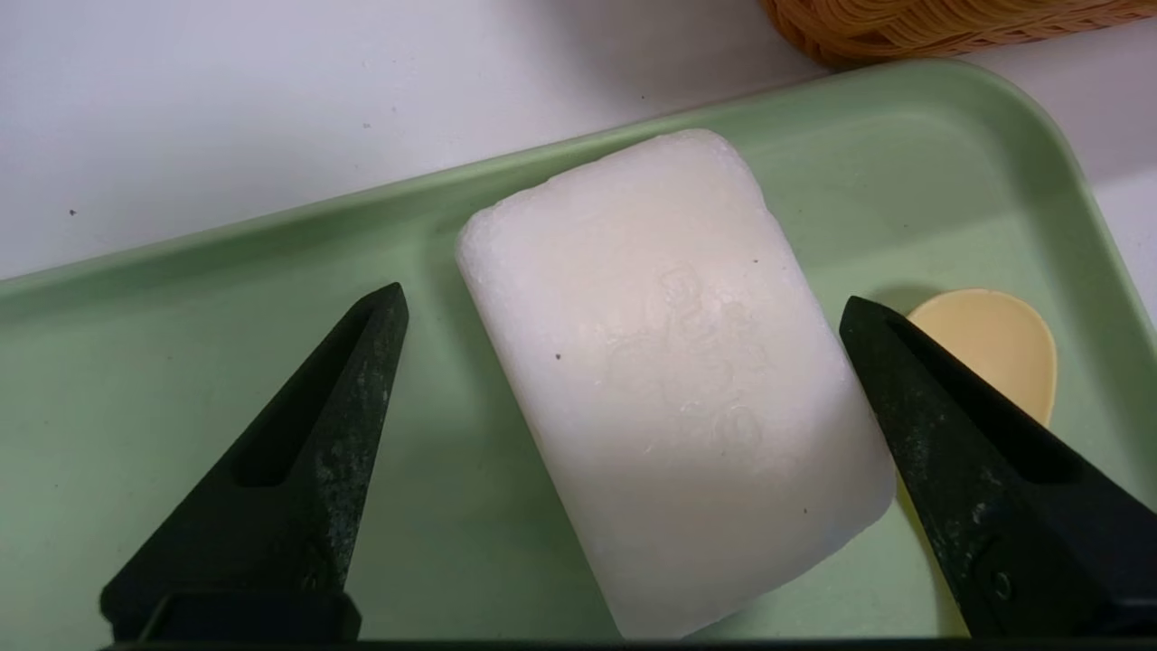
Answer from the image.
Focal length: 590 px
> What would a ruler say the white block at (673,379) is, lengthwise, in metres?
about 0.082 m
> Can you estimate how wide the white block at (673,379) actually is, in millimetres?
about 57 mm
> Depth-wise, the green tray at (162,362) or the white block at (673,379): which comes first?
the white block
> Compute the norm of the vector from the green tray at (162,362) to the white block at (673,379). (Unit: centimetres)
about 10.6 cm
